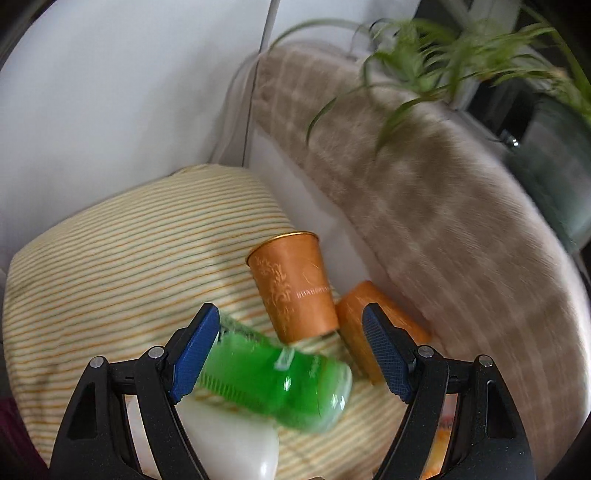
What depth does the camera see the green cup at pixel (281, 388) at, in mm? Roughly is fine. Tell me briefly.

Roughly 116 millimetres from the viewpoint.

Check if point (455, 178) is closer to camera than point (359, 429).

yes

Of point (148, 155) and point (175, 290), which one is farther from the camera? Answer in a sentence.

Point (148, 155) is more distant.

